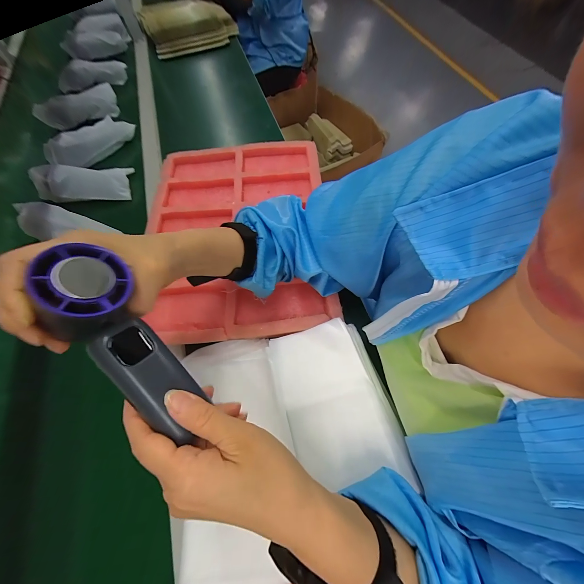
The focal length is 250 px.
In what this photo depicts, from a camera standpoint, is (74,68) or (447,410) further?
(74,68)

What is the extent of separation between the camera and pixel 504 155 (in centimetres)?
16.3

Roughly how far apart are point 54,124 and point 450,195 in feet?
2.963

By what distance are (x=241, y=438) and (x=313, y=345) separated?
19.6 cm

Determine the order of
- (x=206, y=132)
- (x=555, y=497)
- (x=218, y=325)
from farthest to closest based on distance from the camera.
(x=206, y=132), (x=218, y=325), (x=555, y=497)

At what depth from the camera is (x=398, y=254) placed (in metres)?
0.249

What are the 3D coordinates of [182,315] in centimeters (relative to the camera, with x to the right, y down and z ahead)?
(-17.5, 3.8, 40.3)

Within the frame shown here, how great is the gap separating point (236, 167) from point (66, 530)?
80.8 cm

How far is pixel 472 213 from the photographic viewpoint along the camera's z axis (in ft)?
0.589

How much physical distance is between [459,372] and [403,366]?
0.201 ft

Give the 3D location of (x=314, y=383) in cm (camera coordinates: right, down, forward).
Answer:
(3.0, 12.1, 33.5)

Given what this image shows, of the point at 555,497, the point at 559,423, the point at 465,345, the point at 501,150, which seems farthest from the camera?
the point at 465,345

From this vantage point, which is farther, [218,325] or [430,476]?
[218,325]

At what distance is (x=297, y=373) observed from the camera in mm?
339

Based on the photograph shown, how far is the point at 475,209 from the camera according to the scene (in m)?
0.178

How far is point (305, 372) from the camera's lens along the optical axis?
0.340 meters

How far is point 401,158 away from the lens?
235 mm

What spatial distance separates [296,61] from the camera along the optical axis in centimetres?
114.9

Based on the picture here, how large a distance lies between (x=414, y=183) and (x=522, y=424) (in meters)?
0.186

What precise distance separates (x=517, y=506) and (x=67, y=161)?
84.8 centimetres

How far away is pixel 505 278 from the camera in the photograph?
0.581ft

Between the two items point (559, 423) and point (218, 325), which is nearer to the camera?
point (559, 423)

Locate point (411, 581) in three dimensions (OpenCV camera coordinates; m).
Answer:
(0.092, 0.224, 0.196)
